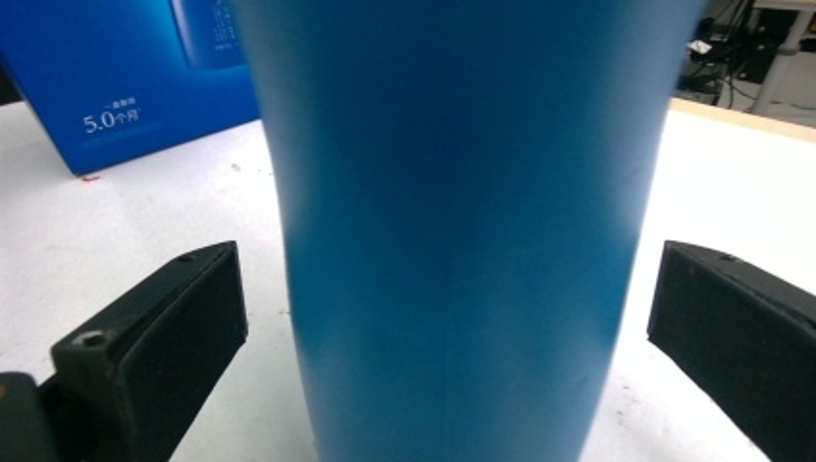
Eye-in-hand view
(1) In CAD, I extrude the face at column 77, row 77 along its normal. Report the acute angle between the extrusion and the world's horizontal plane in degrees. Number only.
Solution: 0
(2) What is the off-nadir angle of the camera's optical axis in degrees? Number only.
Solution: 52
